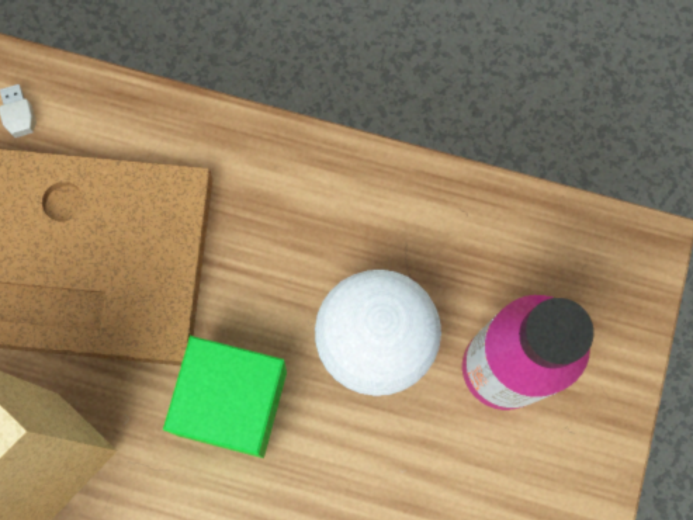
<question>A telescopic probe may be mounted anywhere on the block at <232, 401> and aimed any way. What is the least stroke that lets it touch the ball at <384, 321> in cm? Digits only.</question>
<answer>1.9</answer>
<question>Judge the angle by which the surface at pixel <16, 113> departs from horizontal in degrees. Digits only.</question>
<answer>1</answer>
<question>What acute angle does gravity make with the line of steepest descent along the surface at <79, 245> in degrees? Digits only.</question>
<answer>90</answer>
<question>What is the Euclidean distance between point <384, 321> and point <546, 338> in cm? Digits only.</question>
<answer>8.1</answer>
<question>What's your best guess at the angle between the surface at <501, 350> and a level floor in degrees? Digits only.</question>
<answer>62</answer>
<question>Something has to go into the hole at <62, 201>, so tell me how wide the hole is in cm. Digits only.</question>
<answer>2.4</answer>
